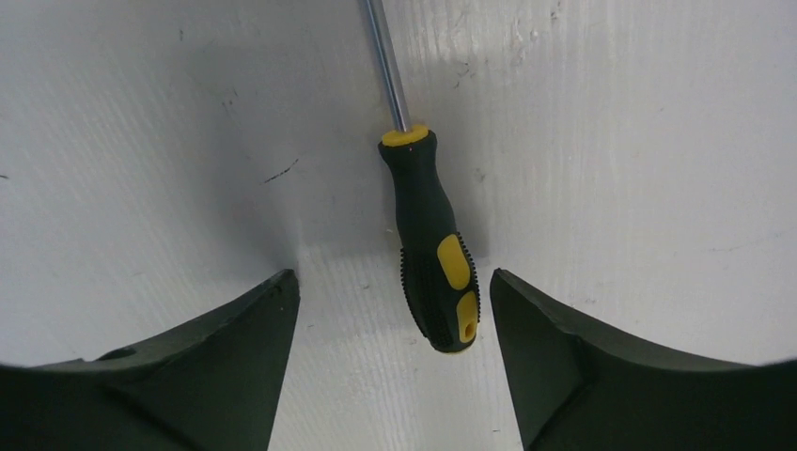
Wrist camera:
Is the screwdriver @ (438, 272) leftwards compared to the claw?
No

